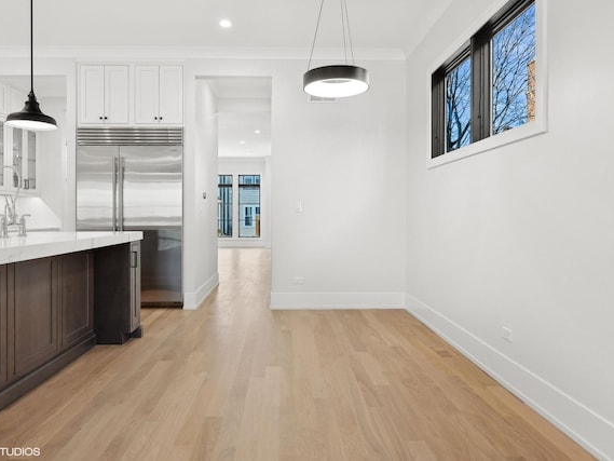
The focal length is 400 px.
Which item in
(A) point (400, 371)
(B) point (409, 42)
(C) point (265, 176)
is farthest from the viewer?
(C) point (265, 176)

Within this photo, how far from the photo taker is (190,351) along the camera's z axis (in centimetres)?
310

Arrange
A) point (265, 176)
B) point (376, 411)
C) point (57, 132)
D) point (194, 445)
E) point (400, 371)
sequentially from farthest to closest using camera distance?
point (265, 176) → point (57, 132) → point (400, 371) → point (376, 411) → point (194, 445)

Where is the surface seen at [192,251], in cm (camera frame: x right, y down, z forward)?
(-134, 24, 461)

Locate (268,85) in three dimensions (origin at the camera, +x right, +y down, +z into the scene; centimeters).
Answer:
(-55, -203, 556)

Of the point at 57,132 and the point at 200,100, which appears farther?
the point at 57,132

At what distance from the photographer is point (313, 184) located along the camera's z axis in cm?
464

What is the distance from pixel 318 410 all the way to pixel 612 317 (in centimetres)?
144

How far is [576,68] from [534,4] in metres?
0.78

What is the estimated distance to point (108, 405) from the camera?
84.9 inches

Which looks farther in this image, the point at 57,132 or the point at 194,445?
the point at 57,132

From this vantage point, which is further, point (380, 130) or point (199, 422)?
point (380, 130)

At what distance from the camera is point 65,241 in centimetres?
233

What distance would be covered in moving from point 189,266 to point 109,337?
148 centimetres

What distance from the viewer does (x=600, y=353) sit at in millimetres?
1784

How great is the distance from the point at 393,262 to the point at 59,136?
5289mm

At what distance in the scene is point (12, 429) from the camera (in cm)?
189

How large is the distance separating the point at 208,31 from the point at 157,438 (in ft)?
12.5

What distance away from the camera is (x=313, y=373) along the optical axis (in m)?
2.68

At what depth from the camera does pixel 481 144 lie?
286 cm

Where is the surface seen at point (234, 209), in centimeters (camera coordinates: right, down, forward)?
(-245, -69, 1331)

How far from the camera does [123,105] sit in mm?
4478

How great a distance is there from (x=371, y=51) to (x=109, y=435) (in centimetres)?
443
